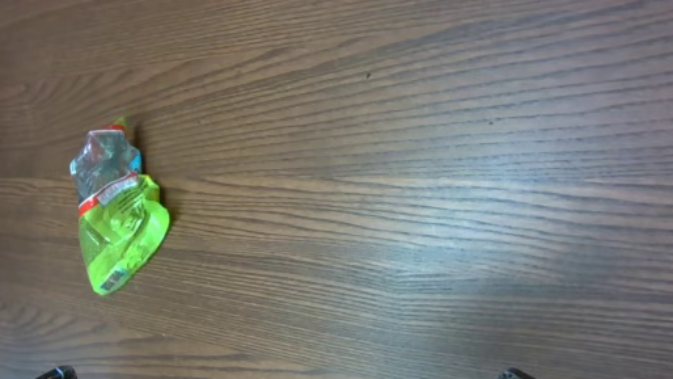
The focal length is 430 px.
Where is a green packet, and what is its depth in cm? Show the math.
Position in the image: (123, 215)
Edges: (101, 188), (140, 266)
Apparent size = √((140 − 101)² + (266 − 188)²) = 87 px
Real size ≈ 8.6 cm
Depth = focal length × real size / apparent size = 430 × 8.6 / 87 = 42.5 cm
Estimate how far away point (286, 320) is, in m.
0.379
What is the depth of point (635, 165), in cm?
27.7
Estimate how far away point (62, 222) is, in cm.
50.6
